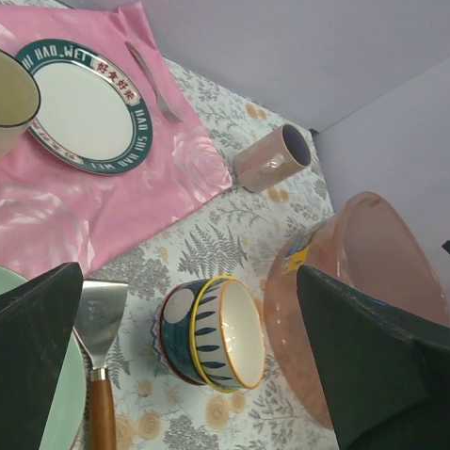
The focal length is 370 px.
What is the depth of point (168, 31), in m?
0.650
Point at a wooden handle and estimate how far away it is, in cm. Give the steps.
Position in the image: (101, 393)
Edge pixels: (90, 410), (113, 409)
Size in the image = √((113 − 90)² + (410 − 409)²) = 23 px
Physical size ≈ 2.2 cm
Distance = focal length × physical size / size in the image = 370 × 2.2 / 23 = 35.4 cm
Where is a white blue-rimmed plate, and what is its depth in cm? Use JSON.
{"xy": [92, 120], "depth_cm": 49.6}
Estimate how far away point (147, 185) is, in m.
0.517
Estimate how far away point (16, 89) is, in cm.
36.8
